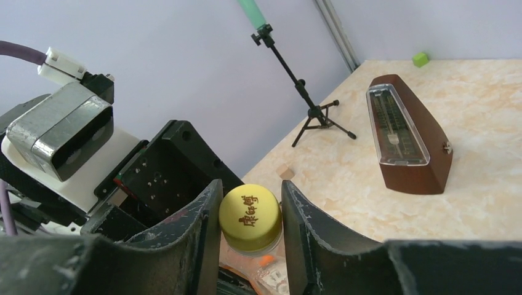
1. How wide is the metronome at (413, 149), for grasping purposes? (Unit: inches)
4.3 in
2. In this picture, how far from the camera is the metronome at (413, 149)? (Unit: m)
0.402 m
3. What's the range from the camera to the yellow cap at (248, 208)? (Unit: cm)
12.3 cm
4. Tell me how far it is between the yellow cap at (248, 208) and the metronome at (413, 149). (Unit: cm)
36.8 cm
